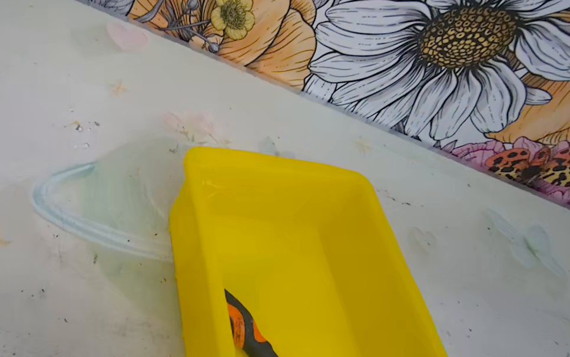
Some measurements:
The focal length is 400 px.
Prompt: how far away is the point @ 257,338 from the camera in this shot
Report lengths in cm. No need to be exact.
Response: 30cm.

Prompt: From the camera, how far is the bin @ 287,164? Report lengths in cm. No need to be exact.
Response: 36cm.

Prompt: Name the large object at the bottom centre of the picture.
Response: A yellow plastic bin

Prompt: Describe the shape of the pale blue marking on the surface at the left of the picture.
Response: It is a curved band, like part of an elongated ring.

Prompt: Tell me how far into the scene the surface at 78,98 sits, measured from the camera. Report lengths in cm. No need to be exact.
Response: 38cm.

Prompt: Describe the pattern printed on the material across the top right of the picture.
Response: It has a colourful illustrated pattern of large flowers with dark outlines.

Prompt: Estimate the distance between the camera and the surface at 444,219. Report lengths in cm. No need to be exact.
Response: 57cm.

